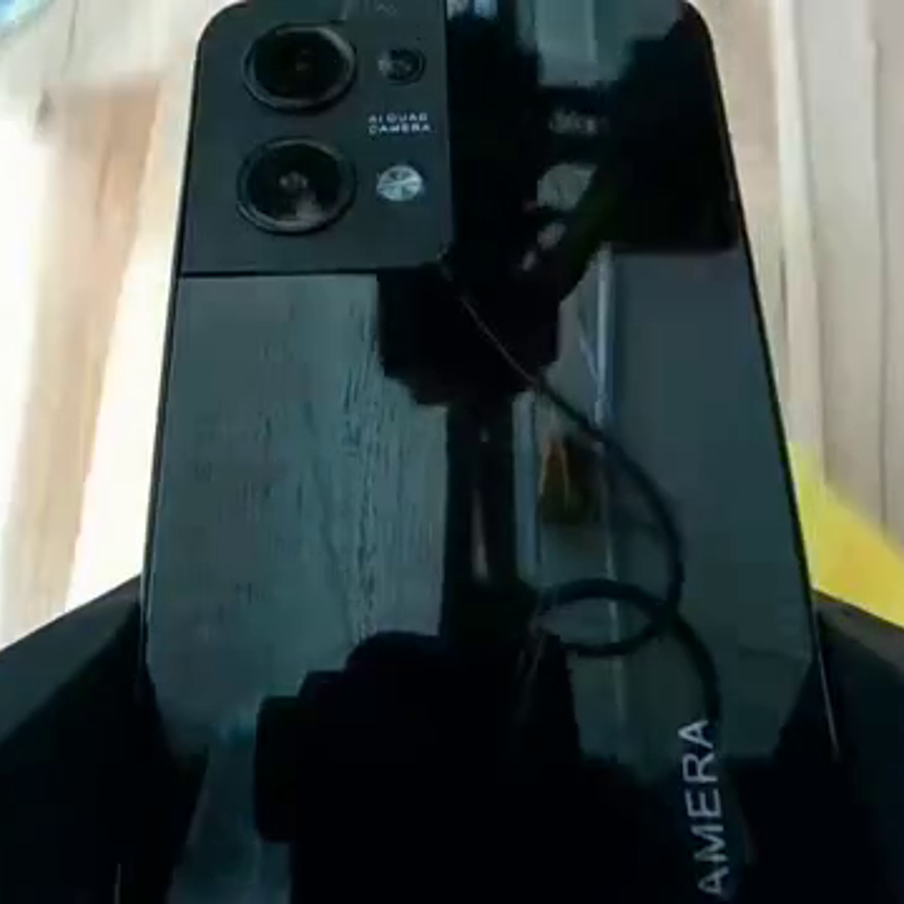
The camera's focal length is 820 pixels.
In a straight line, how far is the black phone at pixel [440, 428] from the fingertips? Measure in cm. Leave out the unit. 3.2
